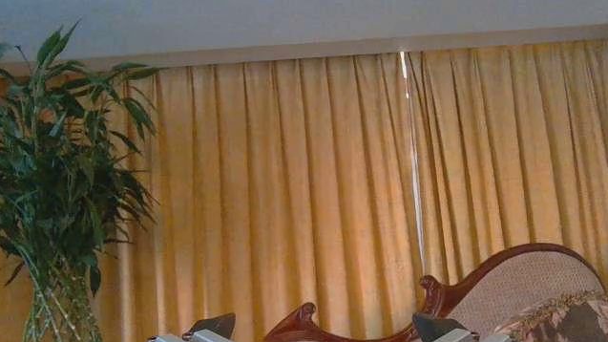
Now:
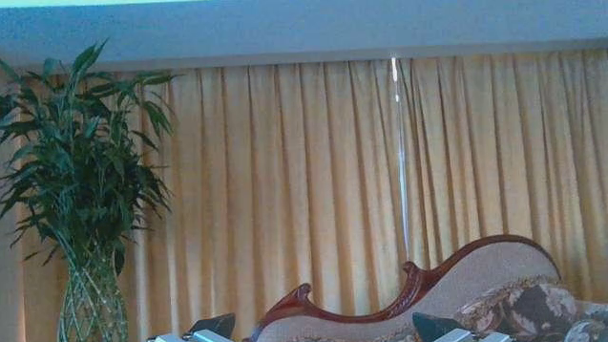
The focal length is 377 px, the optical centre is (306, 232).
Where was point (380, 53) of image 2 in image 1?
[387, 46]
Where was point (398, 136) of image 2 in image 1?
[409, 136]
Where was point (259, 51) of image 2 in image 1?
[254, 44]
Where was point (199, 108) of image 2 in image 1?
[189, 109]
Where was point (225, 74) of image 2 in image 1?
[218, 73]
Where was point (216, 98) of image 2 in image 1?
[208, 99]
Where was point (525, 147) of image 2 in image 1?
[551, 146]
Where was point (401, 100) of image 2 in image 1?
[411, 97]
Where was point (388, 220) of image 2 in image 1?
[401, 229]
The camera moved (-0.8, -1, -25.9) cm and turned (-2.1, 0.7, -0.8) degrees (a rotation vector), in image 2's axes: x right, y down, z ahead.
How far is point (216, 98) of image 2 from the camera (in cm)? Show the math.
Match in image 1: (208, 99)
Lens distortion: small
With the camera's turn undone = (208, 99) rotated by (2.1, -0.7, 0.8) degrees = (204, 81)
Disparity in y = 81 − 98 = -17 px
Pixels from centre = 81 − 232 = -151 px
Depth = (focal length × move down − pixels from centre × move ahead) / disparity = (377 × (-1) − (-151) × (-25.9)) / (-17) = (-377 − 3910.9) / (-17) = -4287.9 / (-17) = 252.2 cm
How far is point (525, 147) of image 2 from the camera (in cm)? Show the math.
Match in image 1: (551, 146)
Lens distortion: small
With the camera's turn undone = (551, 146) rotated by (2.1, -0.7, 0.8) degrees = (548, 135)
Disparity in x = 548 − 525 = 23 px
Pixels from centre = 548 − 306 = 242 px
Depth = (focal length × move right − pixels from centre × move ahead) / disparity = (377 × (-0.8) − 242 × (-25.9)) / 23 = (-301.6 − (-6267.8)) / 23 = 5966.2 / 23 = 259.4 cm
